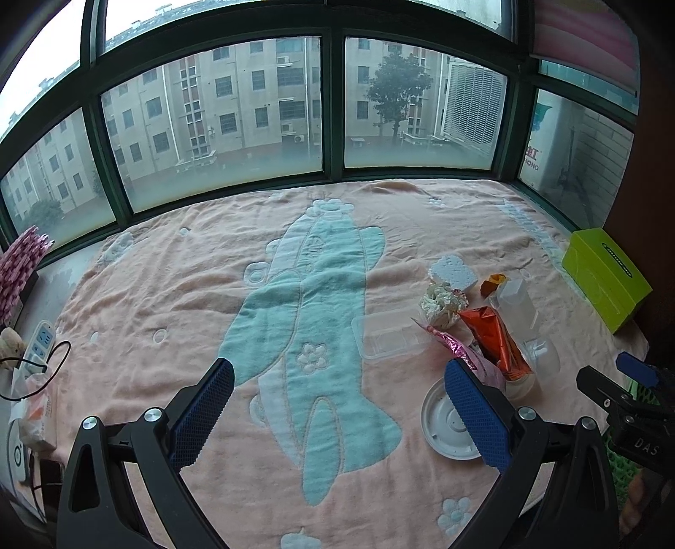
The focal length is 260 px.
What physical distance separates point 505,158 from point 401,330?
0.792m

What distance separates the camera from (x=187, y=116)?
44.5cm

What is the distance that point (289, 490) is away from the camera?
18.3cm

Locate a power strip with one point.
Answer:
(40,342)

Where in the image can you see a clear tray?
[388,338]

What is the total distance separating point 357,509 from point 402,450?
0.240 feet

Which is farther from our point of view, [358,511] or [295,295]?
[295,295]

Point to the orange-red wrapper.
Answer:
(494,342)

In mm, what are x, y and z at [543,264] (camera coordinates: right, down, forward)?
(422, -47, 407)

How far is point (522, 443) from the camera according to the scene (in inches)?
1.99

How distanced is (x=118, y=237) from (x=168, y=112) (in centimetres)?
33.1

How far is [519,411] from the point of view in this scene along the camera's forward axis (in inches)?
2.52

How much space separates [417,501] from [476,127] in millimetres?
926

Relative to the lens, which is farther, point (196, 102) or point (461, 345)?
point (196, 102)

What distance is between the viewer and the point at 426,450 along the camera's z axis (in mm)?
207

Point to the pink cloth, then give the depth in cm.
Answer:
[190, 296], 35.4 cm

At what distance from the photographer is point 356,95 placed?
1.680 ft

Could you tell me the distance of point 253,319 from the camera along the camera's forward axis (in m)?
0.328

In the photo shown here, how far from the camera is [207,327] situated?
0.317 meters

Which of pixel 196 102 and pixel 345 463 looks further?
pixel 196 102

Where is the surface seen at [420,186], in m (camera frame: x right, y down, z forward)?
(0.222, -0.267, 0.626)
